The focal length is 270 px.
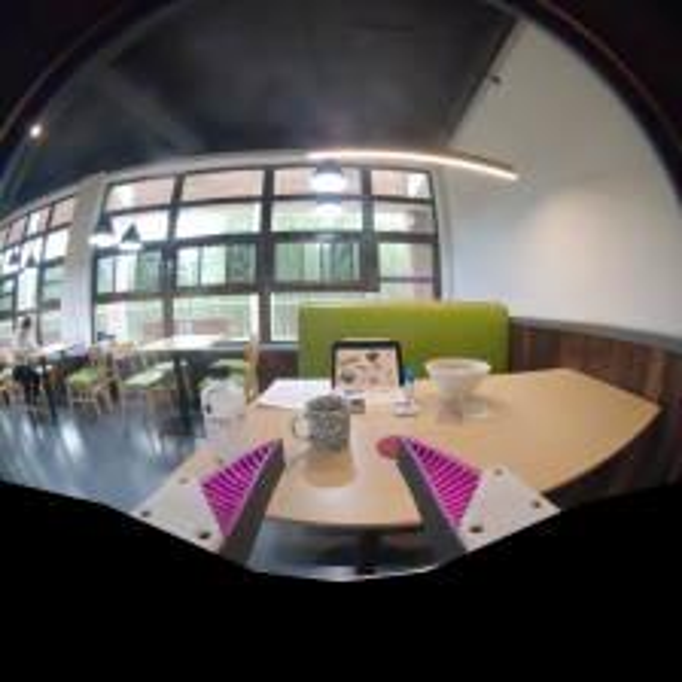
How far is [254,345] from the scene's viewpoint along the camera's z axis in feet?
6.63

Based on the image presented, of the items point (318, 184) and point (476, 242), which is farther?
point (476, 242)

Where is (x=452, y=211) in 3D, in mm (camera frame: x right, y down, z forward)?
(1376, -1609, 2865)

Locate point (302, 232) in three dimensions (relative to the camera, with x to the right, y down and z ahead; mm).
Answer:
(-514, -1378, 3225)

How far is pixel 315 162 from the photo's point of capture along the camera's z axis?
3020 mm

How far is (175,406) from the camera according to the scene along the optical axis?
2351 millimetres

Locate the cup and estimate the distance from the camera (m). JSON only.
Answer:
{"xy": [327, 424], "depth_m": 0.460}

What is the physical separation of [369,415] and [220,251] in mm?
3225

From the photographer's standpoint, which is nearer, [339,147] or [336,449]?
[336,449]

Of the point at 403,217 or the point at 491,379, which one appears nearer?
the point at 491,379

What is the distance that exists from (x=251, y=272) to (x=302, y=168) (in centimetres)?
163.1

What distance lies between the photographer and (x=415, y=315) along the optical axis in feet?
4.79

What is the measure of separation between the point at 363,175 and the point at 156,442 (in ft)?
12.96

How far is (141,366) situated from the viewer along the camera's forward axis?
2358 millimetres

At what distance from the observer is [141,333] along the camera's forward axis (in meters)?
2.87

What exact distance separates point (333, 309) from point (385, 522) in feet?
4.23

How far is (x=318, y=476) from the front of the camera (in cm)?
38.3

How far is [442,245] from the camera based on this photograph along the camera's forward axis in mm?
3229
